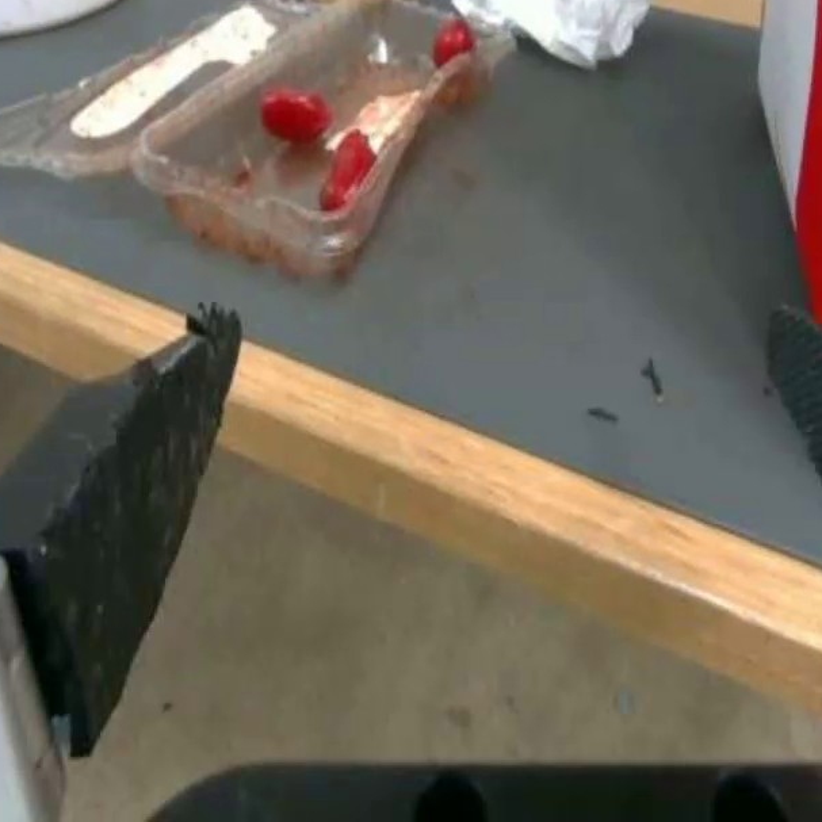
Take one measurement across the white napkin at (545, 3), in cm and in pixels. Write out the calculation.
Actual size ≈ 13.7 cm
Endpoints: (454, 3), (650, 3)
Apparent size = 650 - 454 = 196 px
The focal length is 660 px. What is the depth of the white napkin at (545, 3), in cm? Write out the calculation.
Depth = focal length · actual size / apparent size = 660 · 13.7 / 196 = 46.1 cm
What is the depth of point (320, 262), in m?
0.261
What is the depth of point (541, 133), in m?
0.369
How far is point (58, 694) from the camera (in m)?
0.078
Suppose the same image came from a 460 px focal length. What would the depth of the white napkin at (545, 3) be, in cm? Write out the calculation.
Depth = focal length · actual size / apparent size = 460 · 13.7 / 196 = 32.2 cm
